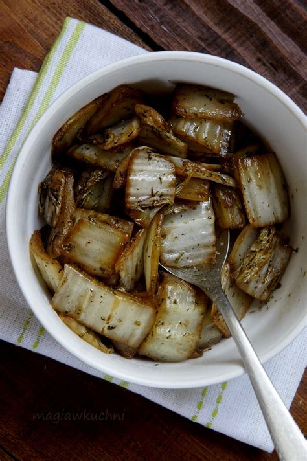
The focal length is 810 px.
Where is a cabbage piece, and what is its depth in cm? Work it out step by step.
Position in the image: (103, 307)
Edges: (59, 287), (148, 331)
Size in the image = sqrt((148 - 59)^2 + (331 - 287)^2) = 99 px
Actual size: about 5.0 cm
Distance = focal length * actual size / size in the image = 810 * 5.0 / 99 = 40.9 cm
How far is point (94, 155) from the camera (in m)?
0.415
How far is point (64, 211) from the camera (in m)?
0.412
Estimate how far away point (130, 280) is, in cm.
42.2
